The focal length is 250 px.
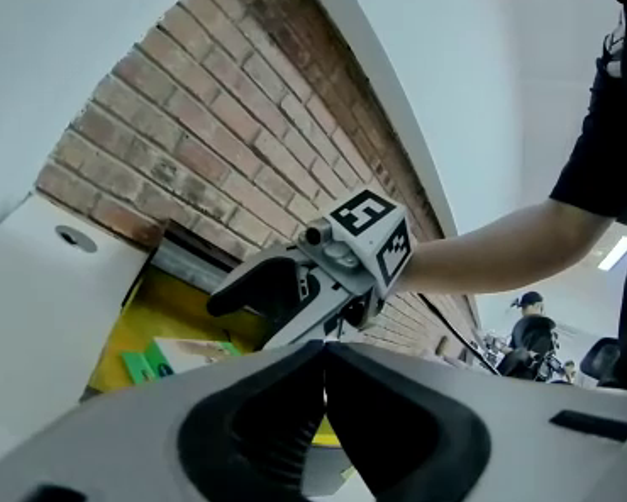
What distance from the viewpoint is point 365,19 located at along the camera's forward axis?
0.453 meters

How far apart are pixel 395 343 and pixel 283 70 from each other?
1587 mm

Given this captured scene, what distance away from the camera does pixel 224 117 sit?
490mm

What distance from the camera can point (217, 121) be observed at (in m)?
0.483

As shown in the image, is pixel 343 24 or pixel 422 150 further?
pixel 422 150

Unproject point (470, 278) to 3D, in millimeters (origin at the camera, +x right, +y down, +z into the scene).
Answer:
(183, 36, 275)

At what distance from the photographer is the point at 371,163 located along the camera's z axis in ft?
2.846

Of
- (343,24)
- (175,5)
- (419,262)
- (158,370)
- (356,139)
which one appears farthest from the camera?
(356,139)

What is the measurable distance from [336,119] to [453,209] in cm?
77.5

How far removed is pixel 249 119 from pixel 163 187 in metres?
0.242

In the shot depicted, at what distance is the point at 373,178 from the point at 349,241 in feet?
2.461

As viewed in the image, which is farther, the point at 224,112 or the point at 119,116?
the point at 224,112

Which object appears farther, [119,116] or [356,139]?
[356,139]

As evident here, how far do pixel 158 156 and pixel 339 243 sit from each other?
1.351 ft

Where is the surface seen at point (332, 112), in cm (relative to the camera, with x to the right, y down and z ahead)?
(5.6, -40.0, 67.8)

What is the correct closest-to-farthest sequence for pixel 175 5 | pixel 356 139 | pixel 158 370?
pixel 158 370
pixel 175 5
pixel 356 139

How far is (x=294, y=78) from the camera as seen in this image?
0.560 metres

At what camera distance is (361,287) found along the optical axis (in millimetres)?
218

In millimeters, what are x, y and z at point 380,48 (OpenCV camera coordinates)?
(169, -507, 518)

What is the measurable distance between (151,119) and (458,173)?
1.191 meters

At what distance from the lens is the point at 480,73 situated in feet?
3.254

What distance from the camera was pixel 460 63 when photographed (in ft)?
2.669

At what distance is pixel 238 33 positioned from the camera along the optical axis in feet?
1.418
